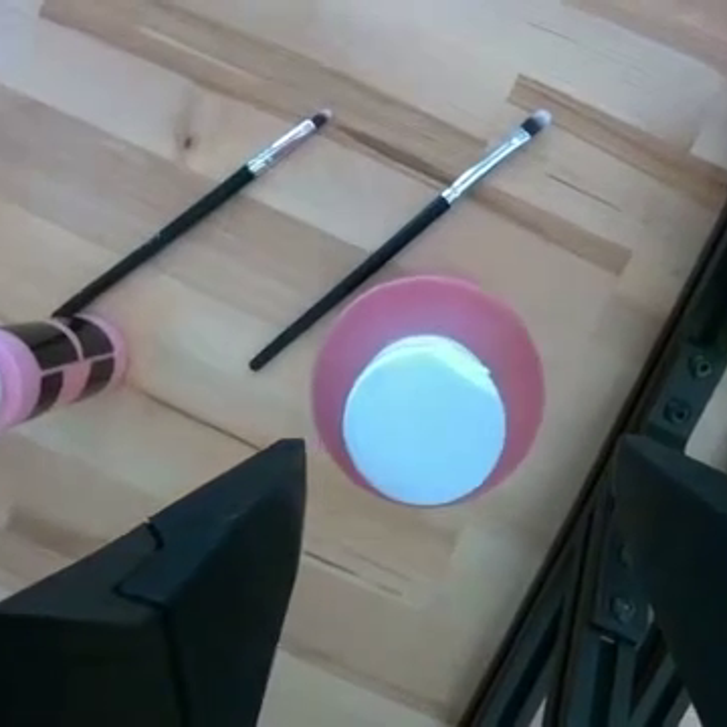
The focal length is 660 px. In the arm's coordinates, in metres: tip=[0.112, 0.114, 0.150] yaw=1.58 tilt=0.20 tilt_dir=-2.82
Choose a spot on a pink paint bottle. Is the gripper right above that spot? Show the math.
Pink paint bottle: pixel (423, 412)
Where the gripper would land: (477, 469)
Error right in the image ≈ -0.009 m
Error up in the image ≈ 0.009 m
Image right, in the arm's axes = (cos(yaw), sin(yaw)) = (cos(1.58), sin(1.58)) = (-0.009, 1.000)
Image up, in the arm's axes = (-sin(yaw), cos(yaw)) = (-1.000, -0.009)
Move = error right * image right + error up * image up = -0.009 * (-0.009, 1.000) + 0.009 * (-1.000, -0.009) = (-0.009, -0.009) m
Goal = tip + move = (0.112, 0.114) + (-0.009, -0.009) = (0.103, 0.105) m
Distance to move = sqrt((-0.009)^2 + (-0.009)^2) = 0.013 m
Lined up (within 0.02 m)? 0.013 < 0.02, so yes
